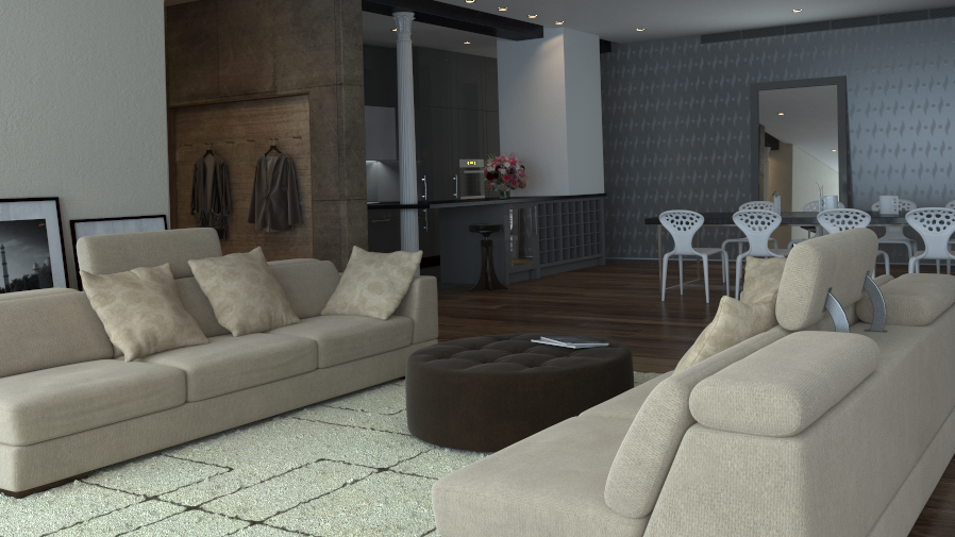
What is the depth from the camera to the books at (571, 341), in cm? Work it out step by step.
Edge pixels: (533, 341), (607, 341)
Real size across the view ≈ 35.2 cm
Size in the image = 607 − 533 = 74 px
Focal length ≈ 940 px
Depth = focal length × real size / size in the image = 940 × 35.2 / 74 = 447.1 cm
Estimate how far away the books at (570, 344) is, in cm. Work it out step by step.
Edge pixels: (530, 340), (608, 346)
Real size across the view ≈ 37.0 cm
Size in the image = √((608 − 530)² + (346 − 340)²) = 78 px
Depth = focal length × real size / size in the image = 940 × 37.0 / 78 = 445.9 cm
